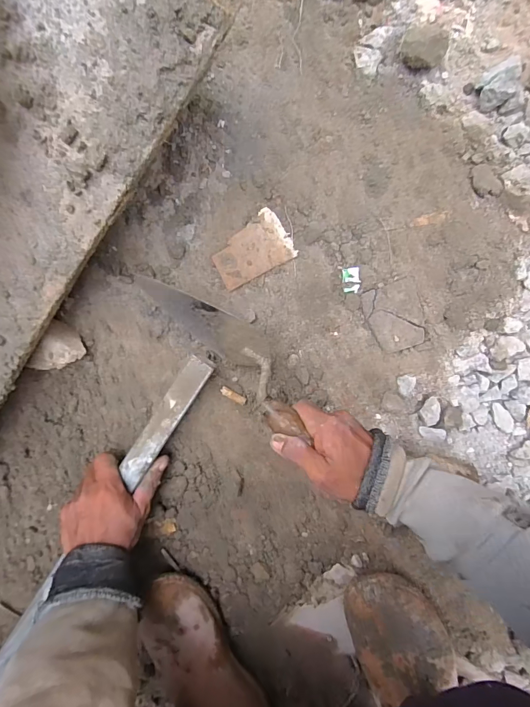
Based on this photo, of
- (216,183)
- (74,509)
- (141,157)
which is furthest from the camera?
(216,183)

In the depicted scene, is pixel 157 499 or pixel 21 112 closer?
pixel 21 112

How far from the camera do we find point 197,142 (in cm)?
45.3

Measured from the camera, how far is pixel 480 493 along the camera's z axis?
342mm

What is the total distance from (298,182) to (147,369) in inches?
11.24

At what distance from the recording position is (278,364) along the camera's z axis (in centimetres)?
46.8

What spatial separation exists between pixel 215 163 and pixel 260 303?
0.573ft

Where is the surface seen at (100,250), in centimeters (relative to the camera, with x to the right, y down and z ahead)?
(-19.4, -12.2, 45.0)

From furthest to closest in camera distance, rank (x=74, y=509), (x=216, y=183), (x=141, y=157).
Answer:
(x=216, y=183) → (x=74, y=509) → (x=141, y=157)

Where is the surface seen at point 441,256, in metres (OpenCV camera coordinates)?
(0.197, -0.109, 0.426)

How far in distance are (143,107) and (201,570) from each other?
51.8 cm

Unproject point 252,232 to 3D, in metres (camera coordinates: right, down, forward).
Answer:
(-0.015, -0.146, 0.458)

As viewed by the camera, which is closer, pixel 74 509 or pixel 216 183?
pixel 74 509

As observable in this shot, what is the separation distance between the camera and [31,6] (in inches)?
12.99

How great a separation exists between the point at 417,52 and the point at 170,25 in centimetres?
25.9

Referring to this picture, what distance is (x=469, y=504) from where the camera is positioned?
329mm

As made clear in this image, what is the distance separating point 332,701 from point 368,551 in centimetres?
22.0

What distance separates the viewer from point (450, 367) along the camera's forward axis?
0.437 meters

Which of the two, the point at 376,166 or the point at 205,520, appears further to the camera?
the point at 205,520

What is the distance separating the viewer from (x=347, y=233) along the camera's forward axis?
45.2 centimetres

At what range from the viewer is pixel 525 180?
0.418 m

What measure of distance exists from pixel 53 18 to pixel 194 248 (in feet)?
0.759

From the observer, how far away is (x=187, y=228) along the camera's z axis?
1.516 feet
